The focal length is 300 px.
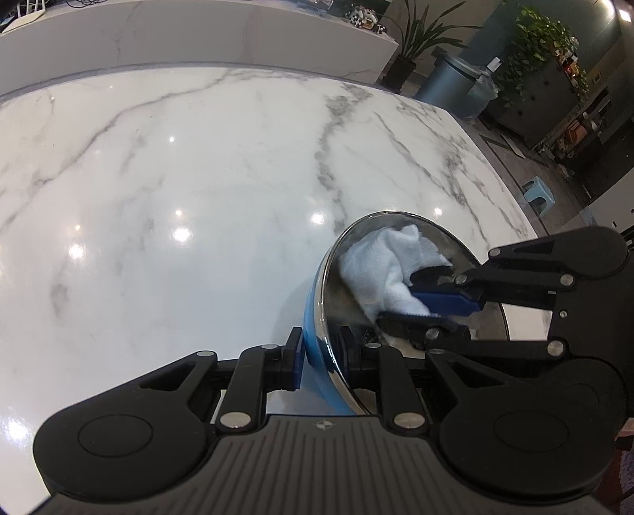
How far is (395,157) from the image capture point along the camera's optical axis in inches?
13.14

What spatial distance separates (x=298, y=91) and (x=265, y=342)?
308mm

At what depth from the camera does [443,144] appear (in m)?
0.424

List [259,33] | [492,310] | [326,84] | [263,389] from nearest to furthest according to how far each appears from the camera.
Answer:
1. [263,389]
2. [492,310]
3. [326,84]
4. [259,33]

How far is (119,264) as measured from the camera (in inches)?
6.08

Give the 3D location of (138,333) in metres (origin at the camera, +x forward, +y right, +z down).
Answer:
(0.143, -0.105, 0.040)

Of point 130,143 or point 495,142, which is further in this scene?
point 495,142

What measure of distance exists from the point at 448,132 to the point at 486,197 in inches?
6.06

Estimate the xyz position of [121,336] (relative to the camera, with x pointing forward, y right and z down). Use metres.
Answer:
(0.137, -0.115, 0.041)

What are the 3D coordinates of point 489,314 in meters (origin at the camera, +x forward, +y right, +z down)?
(0.159, 0.102, 0.031)

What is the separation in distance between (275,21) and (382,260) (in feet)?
4.181

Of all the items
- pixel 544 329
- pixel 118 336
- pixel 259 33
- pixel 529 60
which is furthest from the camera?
pixel 529 60

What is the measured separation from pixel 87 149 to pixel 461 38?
2.195 m

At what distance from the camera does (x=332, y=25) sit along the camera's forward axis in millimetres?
1009

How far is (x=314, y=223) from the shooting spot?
23.2 cm

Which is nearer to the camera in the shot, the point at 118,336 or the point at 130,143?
the point at 118,336

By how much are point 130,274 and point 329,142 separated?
0.232 metres

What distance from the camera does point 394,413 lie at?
0.202ft

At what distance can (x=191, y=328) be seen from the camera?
15.8 cm

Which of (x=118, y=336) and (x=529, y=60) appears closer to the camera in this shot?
(x=118, y=336)

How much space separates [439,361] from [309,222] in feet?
0.539

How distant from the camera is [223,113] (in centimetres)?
25.6

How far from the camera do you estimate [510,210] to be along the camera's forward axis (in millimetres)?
423
